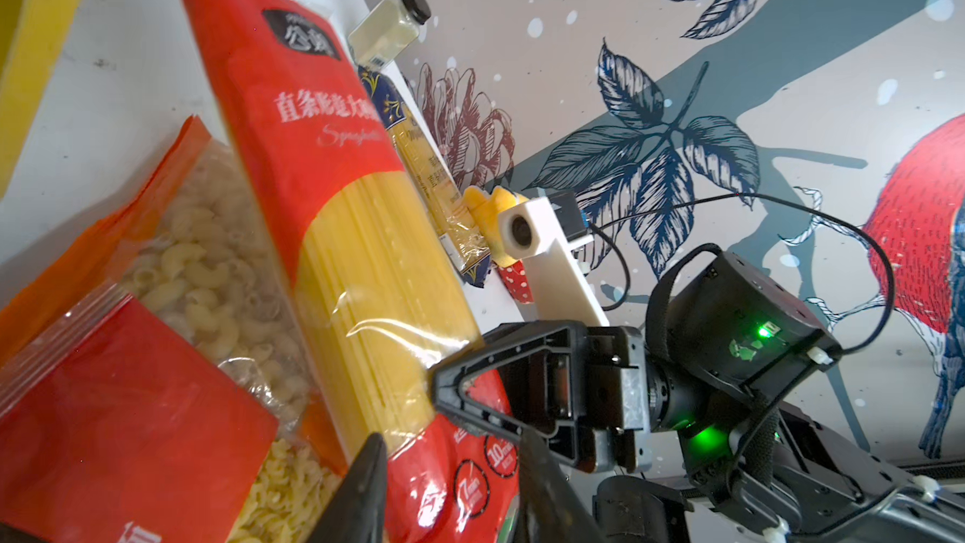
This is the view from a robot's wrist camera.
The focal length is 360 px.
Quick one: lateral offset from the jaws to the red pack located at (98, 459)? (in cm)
left: 13.2 centimetres
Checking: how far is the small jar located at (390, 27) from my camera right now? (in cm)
43.4 centimetres
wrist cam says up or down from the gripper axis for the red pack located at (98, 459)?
down
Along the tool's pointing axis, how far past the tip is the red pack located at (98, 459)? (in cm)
2.4 centimetres
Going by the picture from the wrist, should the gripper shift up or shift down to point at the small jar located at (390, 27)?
up
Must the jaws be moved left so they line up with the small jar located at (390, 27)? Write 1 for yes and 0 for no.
1
